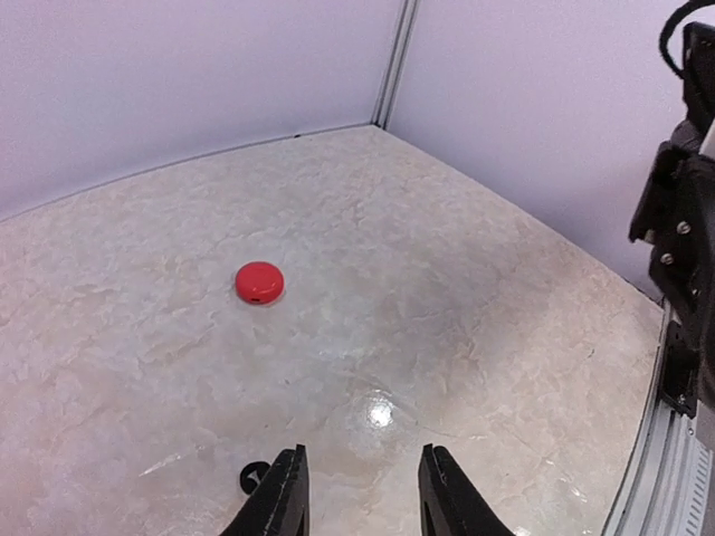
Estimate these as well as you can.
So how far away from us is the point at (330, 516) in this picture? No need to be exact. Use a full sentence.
The z-distance from the camera to the point at (330, 516) is 0.24 m.

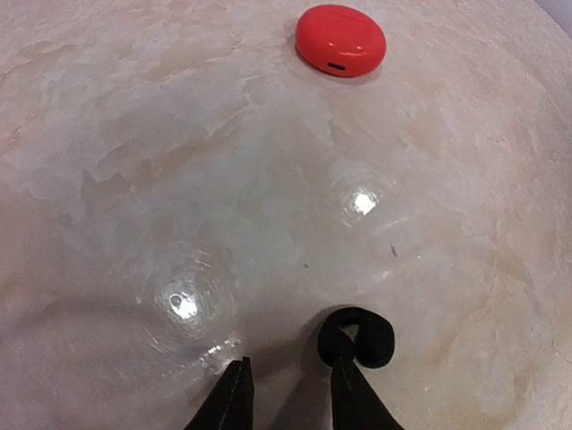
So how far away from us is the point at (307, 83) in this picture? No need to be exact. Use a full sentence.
The z-distance from the camera to the point at (307, 83) is 0.15 m.

